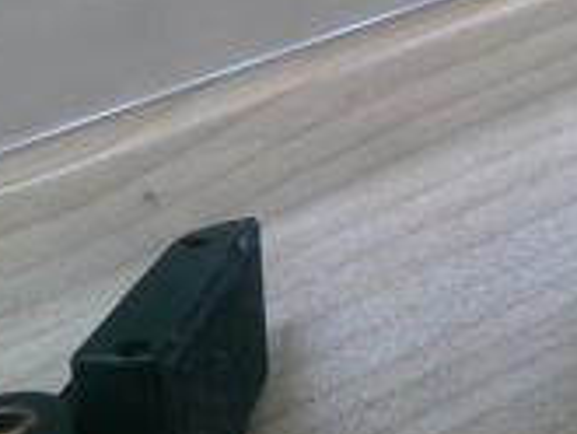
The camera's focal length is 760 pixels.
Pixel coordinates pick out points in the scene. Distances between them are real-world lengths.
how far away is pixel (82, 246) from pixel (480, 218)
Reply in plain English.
Just about 8.6cm.
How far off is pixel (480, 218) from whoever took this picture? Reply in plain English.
I'd estimate 16.4cm.
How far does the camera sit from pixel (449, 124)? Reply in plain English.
It's about 17.8cm away.
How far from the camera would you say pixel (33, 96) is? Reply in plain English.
Its depth is about 17.8cm.
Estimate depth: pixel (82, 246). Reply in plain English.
I'd estimate 17.1cm.
